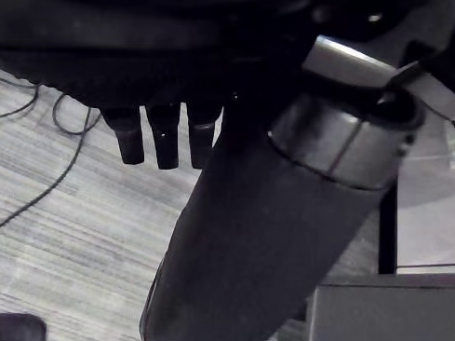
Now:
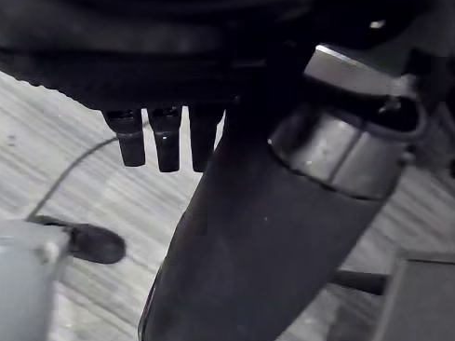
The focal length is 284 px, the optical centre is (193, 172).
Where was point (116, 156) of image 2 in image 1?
[24, 226]
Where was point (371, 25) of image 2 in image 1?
on the gripper
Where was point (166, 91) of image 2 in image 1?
on the gripper
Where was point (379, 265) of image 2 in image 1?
hidden
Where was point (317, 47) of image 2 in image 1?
moved
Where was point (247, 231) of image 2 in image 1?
on the gripper
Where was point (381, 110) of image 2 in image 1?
on the gripper
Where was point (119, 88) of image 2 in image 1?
on the gripper
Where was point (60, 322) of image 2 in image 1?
out of view
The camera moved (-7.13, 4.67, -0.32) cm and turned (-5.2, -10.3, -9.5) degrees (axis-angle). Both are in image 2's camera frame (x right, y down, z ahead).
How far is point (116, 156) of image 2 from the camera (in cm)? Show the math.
Same point in image 1: (24, 226)
Lens distortion: small
Corrected for the turn = (24, 226) rotated by (5.2, 10.3, 9.5) degrees = (84, 174)
Parallax in x = 84 − 116 = -32 px
Pixels from centre = 84 − 193 = -109 px
Depth = (focal length × move right − pixels from centre × move ahead) ÷ parallax = (284 × (-7.13) − (-109) × (-0.32)) ÷ (-32) = (-2024.92 − 34.88) ÷ (-32) = -2059.8 ÷ (-32) = 64.4 cm
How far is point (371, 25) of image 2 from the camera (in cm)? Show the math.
Same point in image 1: it moves with the camera, so can't triangulate
Estimated depth ≈ 5.0 cm
